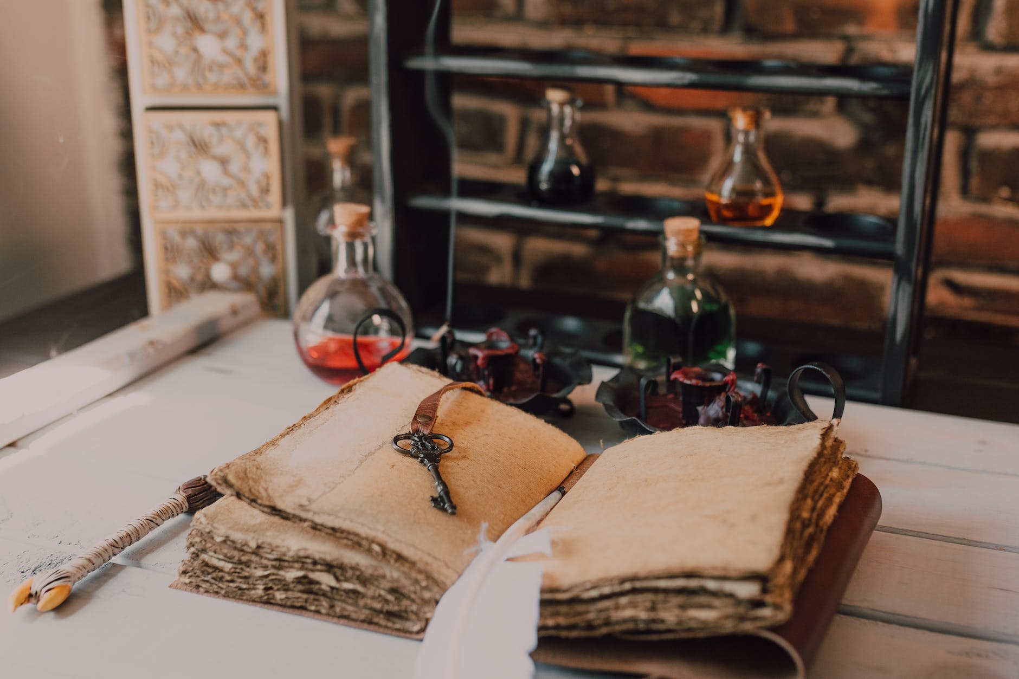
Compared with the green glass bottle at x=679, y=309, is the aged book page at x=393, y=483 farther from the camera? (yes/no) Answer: no
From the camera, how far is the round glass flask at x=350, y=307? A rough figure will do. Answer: 99 centimetres
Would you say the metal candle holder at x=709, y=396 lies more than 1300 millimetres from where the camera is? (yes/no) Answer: no
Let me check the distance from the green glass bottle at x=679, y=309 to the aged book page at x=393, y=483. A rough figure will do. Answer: 28 centimetres
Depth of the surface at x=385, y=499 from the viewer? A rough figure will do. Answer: 75 centimetres
